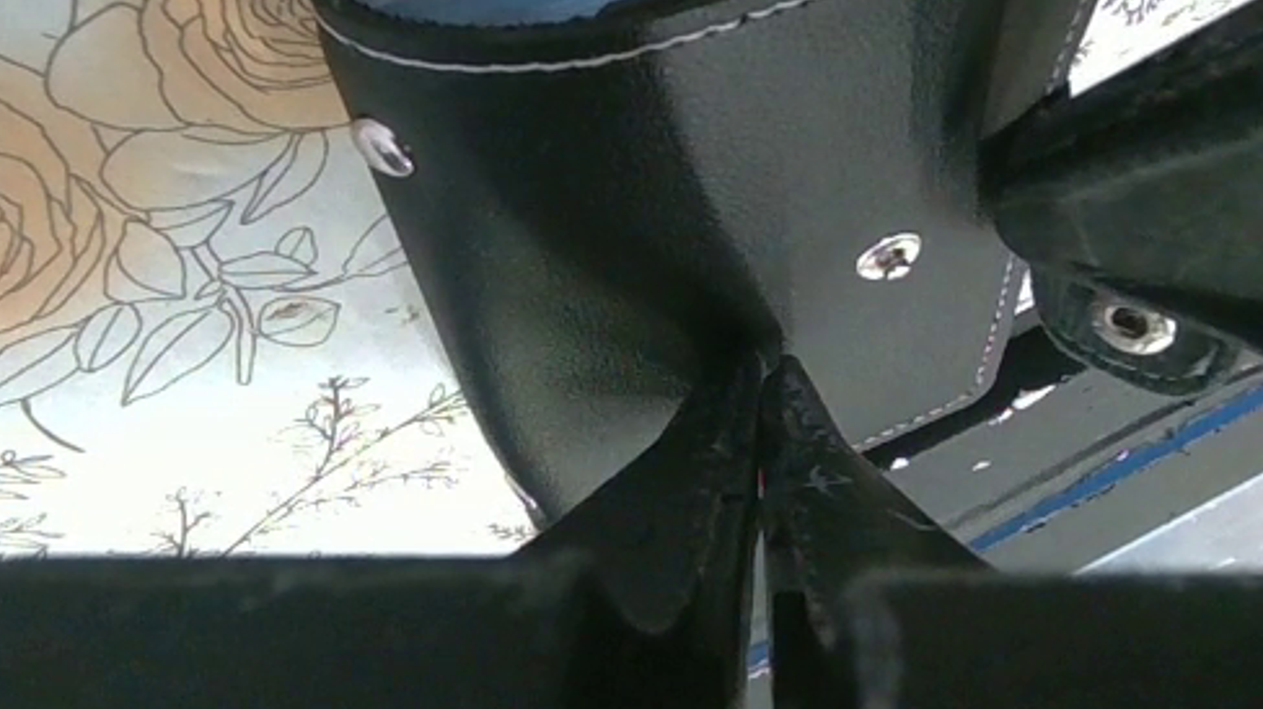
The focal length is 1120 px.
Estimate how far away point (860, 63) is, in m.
0.106
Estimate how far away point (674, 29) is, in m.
0.093
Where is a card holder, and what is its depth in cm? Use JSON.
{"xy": [679, 182], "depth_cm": 10.6}
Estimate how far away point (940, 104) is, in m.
0.118
